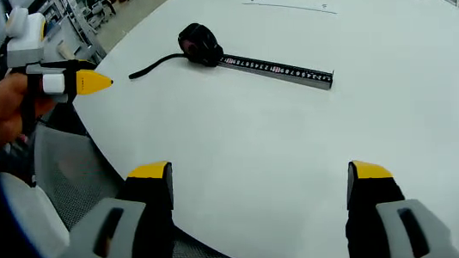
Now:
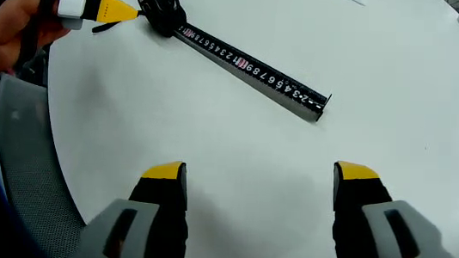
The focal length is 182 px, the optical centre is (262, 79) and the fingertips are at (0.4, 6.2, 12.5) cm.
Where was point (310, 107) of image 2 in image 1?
[324, 80]
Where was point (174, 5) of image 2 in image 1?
[215, 43]
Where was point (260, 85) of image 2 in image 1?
[290, 78]
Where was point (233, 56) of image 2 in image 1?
[269, 67]
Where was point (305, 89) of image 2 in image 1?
[318, 73]
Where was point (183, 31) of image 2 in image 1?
[225, 60]
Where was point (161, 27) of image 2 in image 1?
[206, 61]
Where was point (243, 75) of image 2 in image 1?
[279, 75]
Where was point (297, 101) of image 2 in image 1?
[316, 80]
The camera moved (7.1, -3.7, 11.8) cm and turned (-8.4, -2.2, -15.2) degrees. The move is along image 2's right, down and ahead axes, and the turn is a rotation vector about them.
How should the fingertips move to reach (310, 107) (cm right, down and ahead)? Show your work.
Same point in image 1: (324, 80)
Lens distortion: small
With the camera's turn undone = (324, 80) rotated by (8.4, 2.2, 15.2) degrees = (333, 71)
Parallax in y = 71 - 107 = -36 px
Pixels from centre = 71 - 79 = -8 px
Depth = (focal length * move down - pixels from centre * move ahead) / parallax = (182 * (-3.7) - (-8) * 11.8) / (-36) = (-673.4 - (-94.4)) / (-36) = -579 / (-36) = 16.1 cm
Right of the camera ~ 4.4 cm
Down from the camera ~ 2.6 cm
From the fingertips = (right, down, depth) - fingertips = (4.4, 2.6, 16.1) - (0.4, 6.2, 12.5) = (4.0, -3.6, 3.6) cm
Would closing now pinch that exact spot? no
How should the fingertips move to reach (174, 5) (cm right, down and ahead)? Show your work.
Same point in image 1: (215, 43)
Lens distortion: too large to triangulate
Depth ~ 22.0 cm
Right of the camera ~ -12.2 cm
Down from the camera ~ -10.3 cm
From the fingertips = (right, down, depth) - fingertips = (-12.2, -10.3, 22.0) - (0.4, 6.2, 12.5) = (-12.6, -16.5, 9.5) cm
Would closing now pinch that exact spot? no
